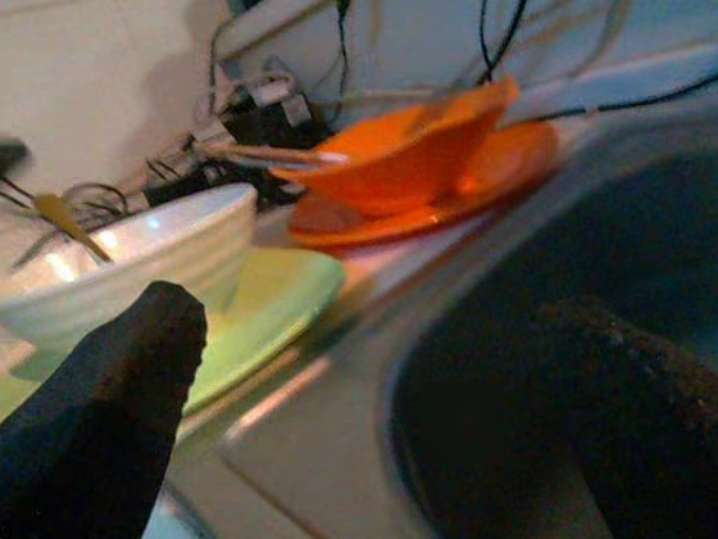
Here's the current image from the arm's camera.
Input: Could you check which is nearer to the camera, the spot at pixel (545, 327) or the spot at pixel (694, 506)?
Output: the spot at pixel (694, 506)
Input: I want to know how far the spot at pixel (195, 494) is from the camera. (Unit: centimetres)
Output: roughly 16.9 centimeters
Input: If you measured from the camera, would the spot at pixel (318, 513) or the spot at pixel (273, 104) be closer?
Output: the spot at pixel (318, 513)
Input: Let me know the depth of the spot at pixel (496, 113). (Unit: centimetres)
Output: roughly 33.6 centimeters
Input: Report the depth value at the spot at pixel (636, 150). (Unit: centimetres)
Output: roughly 35.0 centimeters
Input: Report the point-to-point distance between the spot at pixel (694, 506) and the spot at pixel (496, 113). (Unit: centimetres)
Output: roughly 30.4 centimeters
